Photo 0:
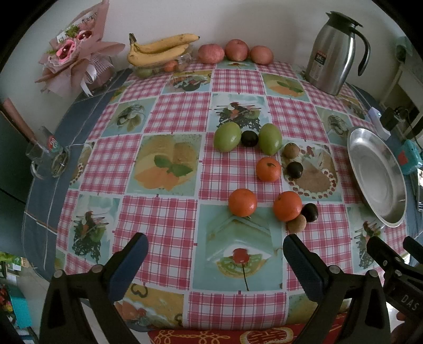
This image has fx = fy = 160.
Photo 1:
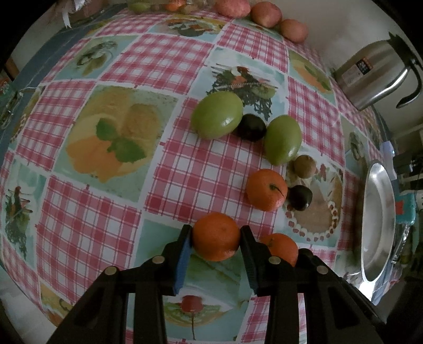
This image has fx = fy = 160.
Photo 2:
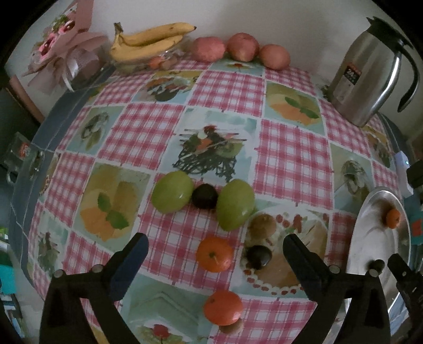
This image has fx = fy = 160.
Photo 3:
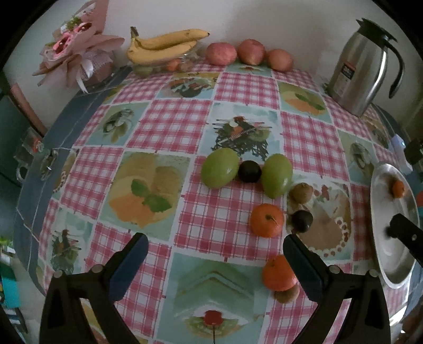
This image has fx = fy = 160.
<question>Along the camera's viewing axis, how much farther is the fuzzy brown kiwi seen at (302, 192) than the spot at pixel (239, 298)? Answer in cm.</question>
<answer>2.8 centimetres</answer>
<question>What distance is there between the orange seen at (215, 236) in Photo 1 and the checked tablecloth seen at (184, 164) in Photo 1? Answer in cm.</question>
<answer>7.1 centimetres</answer>
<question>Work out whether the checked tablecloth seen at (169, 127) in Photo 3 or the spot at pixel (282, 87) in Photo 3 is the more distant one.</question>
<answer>The spot at pixel (282, 87) in Photo 3</answer>
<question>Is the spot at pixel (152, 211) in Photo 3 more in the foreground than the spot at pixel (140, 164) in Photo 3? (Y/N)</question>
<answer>Y</answer>
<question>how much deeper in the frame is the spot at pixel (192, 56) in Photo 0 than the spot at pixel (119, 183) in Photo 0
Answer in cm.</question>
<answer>15.3 centimetres</answer>
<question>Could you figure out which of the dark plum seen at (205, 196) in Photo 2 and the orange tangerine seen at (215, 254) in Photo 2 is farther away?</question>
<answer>The dark plum</answer>
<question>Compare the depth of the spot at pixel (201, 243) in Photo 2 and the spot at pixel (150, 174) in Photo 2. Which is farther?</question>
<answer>The spot at pixel (150, 174) in Photo 2</answer>
